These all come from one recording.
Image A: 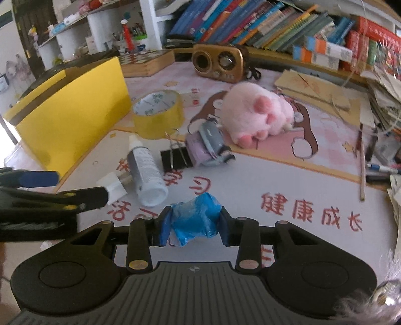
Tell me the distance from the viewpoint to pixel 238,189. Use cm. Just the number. 20.8
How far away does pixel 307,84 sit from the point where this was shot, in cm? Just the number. 35.9
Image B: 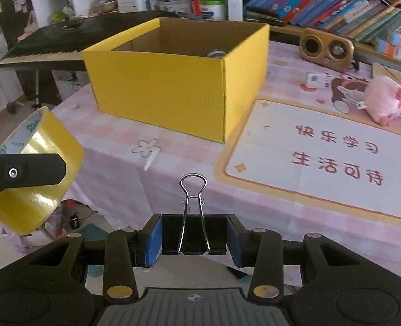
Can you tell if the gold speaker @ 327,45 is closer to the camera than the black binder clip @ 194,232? No
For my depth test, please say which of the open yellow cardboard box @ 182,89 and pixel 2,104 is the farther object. pixel 2,104
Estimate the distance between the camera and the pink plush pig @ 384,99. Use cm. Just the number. 32.7
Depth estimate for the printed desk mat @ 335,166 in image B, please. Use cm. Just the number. 29.4
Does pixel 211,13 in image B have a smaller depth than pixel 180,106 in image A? No
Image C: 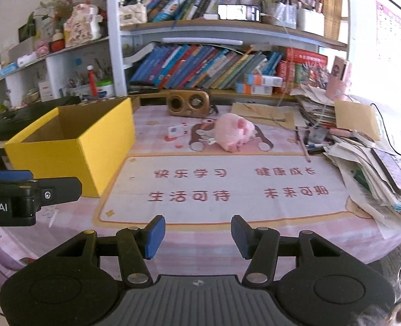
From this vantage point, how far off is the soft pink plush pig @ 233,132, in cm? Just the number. 43.0
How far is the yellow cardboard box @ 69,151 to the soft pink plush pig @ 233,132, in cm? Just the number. 32.4
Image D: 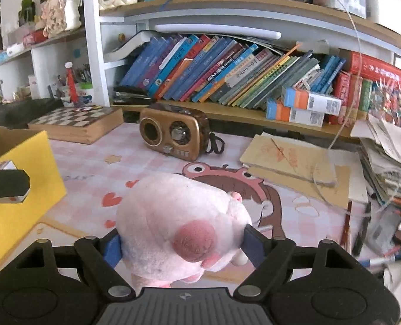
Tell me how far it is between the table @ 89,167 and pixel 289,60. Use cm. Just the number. 51.9
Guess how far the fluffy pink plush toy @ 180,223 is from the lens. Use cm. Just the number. 10.2
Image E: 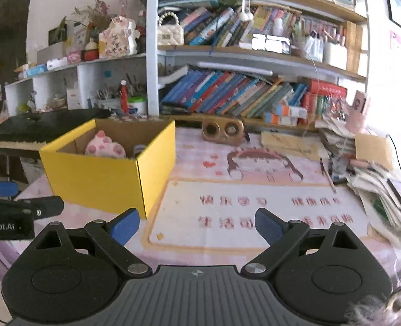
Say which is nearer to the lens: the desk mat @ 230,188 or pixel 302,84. desk mat @ 230,188
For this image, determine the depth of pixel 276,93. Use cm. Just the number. 77.6
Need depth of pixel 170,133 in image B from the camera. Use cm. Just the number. 35.6
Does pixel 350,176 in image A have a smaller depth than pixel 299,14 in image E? Yes
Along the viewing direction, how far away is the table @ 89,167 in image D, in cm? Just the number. 39.1
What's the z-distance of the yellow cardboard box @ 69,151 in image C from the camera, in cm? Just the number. 27.0
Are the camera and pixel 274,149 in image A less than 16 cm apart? No
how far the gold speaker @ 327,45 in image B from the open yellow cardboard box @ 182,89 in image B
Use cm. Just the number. 42.2
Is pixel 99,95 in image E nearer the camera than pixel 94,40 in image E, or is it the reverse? pixel 94,40 in image E
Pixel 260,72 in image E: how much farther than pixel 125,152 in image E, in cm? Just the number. 21.3
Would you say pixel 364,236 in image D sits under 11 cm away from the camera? No
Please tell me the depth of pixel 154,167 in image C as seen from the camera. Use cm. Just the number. 40.6
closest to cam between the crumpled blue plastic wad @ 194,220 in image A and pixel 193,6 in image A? crumpled blue plastic wad @ 194,220 in image A
